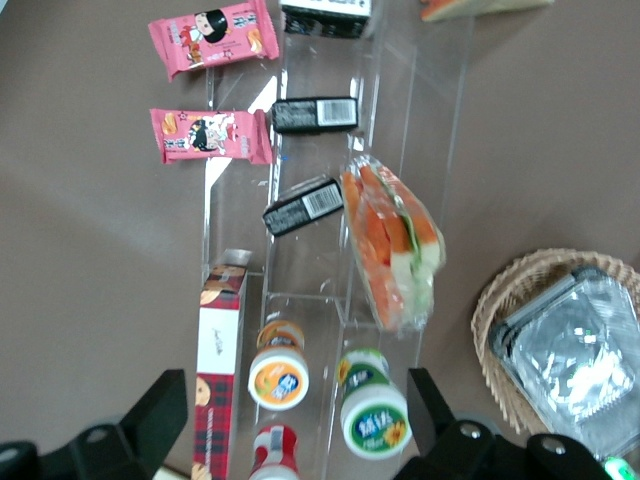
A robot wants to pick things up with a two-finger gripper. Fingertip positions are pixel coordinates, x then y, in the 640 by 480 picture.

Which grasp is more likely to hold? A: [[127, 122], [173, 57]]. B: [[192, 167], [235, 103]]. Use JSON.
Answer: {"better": "B", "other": "misses"}

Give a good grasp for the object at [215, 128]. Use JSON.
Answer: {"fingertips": [[214, 104], [217, 167]]}

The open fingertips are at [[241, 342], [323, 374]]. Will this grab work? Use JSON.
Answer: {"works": true}

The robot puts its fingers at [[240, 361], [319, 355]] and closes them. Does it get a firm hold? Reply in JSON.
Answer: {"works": true}

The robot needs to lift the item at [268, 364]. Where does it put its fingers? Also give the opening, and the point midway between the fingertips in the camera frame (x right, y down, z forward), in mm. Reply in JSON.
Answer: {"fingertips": [[241, 363], [318, 369]], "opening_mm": 75, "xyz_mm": [-43, 123, 375]}

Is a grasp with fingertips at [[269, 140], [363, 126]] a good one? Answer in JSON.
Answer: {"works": true}

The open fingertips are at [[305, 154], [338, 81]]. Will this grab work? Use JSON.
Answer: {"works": true}

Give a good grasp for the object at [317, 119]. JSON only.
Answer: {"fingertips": [[313, 88], [316, 146]]}

